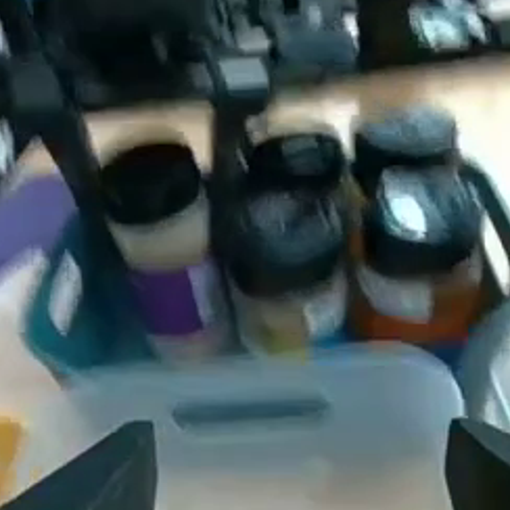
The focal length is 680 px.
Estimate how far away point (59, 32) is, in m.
0.28
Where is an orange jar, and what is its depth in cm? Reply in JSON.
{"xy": [423, 218], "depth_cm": 24.5}
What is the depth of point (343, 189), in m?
0.30
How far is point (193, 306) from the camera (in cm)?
31.9
